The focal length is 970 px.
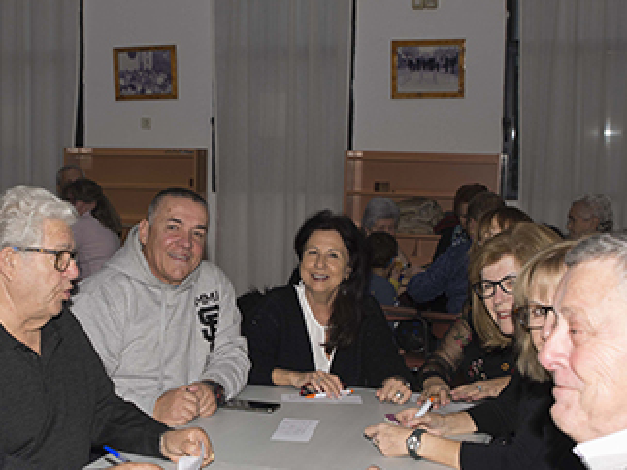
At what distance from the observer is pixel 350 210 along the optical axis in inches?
314

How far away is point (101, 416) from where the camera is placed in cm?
267

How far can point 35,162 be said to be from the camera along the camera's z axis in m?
8.50

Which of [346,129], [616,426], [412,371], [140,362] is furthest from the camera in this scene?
[346,129]

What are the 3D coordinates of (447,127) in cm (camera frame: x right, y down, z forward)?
(103, -84, 787)

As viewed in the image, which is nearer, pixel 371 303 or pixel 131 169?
pixel 371 303

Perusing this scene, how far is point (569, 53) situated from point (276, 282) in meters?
2.84

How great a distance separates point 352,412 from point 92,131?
5.95 meters

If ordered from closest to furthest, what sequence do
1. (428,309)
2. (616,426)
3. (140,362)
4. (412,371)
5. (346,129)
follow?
(616,426) → (140,362) → (412,371) → (428,309) → (346,129)

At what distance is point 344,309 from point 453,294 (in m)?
1.80

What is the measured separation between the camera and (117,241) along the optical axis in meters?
5.80

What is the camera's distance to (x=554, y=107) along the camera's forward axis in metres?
7.65

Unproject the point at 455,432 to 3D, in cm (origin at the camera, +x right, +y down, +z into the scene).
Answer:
(42, 59, 296)

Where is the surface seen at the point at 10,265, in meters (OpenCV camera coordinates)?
(-0.75, 0.07, 2.35)

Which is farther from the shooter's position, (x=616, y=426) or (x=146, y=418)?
(x=146, y=418)

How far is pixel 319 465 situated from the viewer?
2.51 metres

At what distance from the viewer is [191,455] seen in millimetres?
2396

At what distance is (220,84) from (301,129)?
794 millimetres

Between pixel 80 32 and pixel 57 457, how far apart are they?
6646 millimetres

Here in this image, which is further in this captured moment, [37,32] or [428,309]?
[37,32]

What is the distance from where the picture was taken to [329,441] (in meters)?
2.74

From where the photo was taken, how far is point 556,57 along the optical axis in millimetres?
7647

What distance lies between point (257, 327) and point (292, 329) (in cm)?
14
